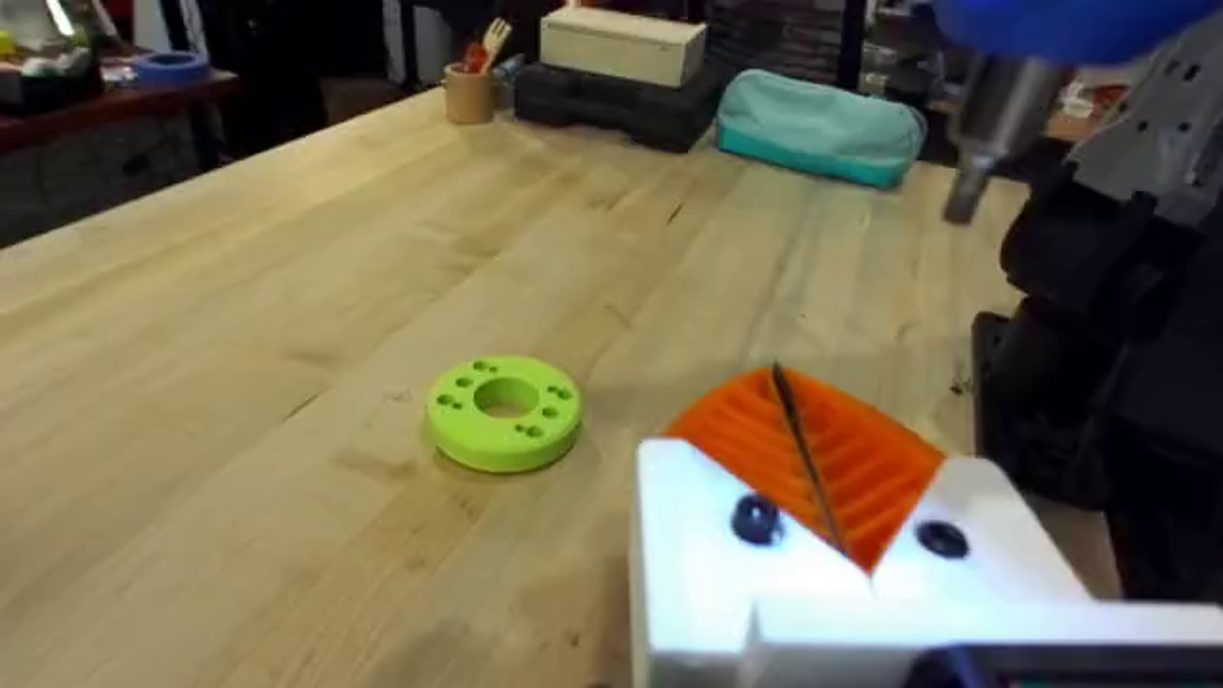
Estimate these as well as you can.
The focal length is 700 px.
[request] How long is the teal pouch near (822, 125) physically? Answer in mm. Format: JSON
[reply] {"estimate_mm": 259}
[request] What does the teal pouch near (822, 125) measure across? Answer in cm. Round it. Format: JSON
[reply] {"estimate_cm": 12}
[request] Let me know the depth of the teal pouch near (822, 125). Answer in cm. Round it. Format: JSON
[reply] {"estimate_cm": 88}
